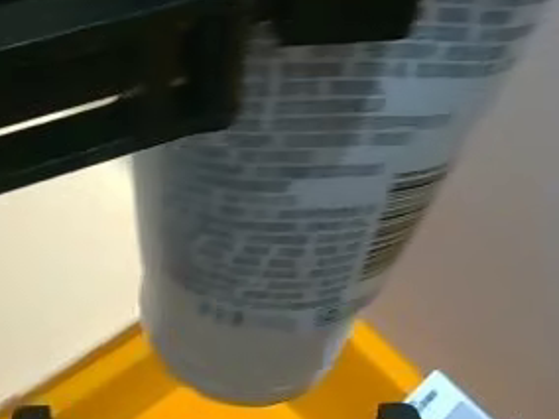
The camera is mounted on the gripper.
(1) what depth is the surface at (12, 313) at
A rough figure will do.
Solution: ~394 mm
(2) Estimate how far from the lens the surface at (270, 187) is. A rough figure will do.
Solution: ~137 mm
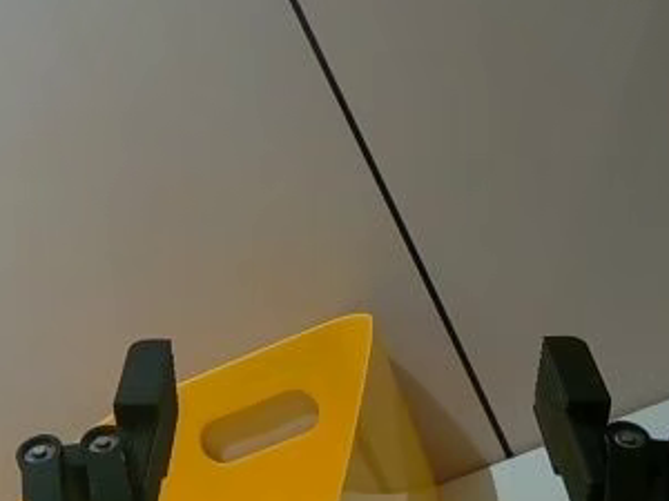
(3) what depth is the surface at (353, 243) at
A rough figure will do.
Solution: ~523 mm
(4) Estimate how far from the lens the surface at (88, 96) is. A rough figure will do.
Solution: ~521 mm
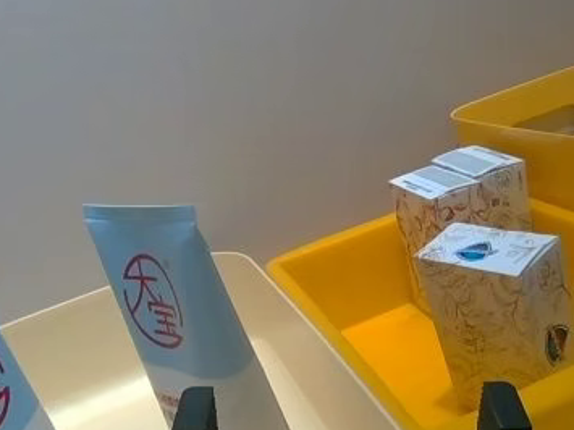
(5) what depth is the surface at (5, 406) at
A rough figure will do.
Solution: ~234 mm
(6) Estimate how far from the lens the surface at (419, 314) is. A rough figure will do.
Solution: ~451 mm
